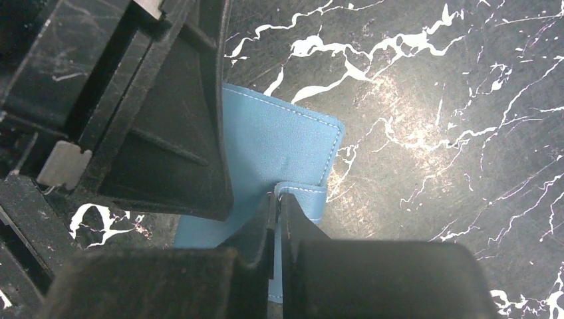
From where the picture was taken, the spot at pixel [139, 205] is about 9.7 centimeters away.
The spot at pixel [68, 130] lies at roughly 7.3 centimeters from the camera.
The spot at pixel [305, 182] has a depth from the camera of 15.5 centimeters.
The camera sees the spot at pixel [470, 230] at a depth of 19.7 centimeters.
The spot at pixel [247, 232] is at a depth of 9.1 centimeters.
Measured from the camera, the spot at pixel [183, 70] is 10.1 centimeters away.
Measured in 3D, the distance from the spot at pixel [470, 230] to the spot at pixel [305, 182] is 12.9 centimeters.
The range from the camera to the spot at pixel [383, 211] is 19.0 centimeters.
